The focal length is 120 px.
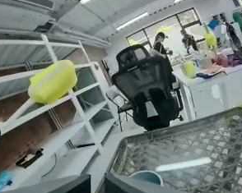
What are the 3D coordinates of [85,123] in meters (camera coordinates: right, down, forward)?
(-0.471, 0.369, 1.608)

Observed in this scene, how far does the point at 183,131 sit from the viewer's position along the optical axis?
496 millimetres

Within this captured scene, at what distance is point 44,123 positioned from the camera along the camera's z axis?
1.582 m

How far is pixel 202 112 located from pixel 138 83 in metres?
0.560

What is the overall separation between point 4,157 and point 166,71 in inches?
73.01

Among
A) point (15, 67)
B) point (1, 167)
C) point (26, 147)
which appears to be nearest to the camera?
point (1, 167)

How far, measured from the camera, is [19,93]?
1.347m

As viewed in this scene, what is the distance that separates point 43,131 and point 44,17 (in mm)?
1879

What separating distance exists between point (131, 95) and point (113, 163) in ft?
2.686

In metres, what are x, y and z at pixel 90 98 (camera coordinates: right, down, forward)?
(-0.628, 0.029, 2.559)

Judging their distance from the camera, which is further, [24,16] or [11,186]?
[24,16]

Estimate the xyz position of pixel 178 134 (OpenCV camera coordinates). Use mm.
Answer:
(243, 150, 488)

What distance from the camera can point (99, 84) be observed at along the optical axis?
238.7 cm

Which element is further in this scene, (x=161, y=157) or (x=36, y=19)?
(x=36, y=19)

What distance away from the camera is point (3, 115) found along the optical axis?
3.466 ft

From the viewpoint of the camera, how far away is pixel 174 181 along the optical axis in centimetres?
29.2

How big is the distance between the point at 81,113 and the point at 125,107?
2.608 ft

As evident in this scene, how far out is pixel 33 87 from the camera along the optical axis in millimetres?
154

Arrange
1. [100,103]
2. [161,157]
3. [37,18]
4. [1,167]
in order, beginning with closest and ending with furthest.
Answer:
[161,157], [1,167], [37,18], [100,103]

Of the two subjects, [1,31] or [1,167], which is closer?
[1,167]

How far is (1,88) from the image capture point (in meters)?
0.883

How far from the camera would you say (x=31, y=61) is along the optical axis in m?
1.618

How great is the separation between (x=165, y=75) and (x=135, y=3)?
11.407ft
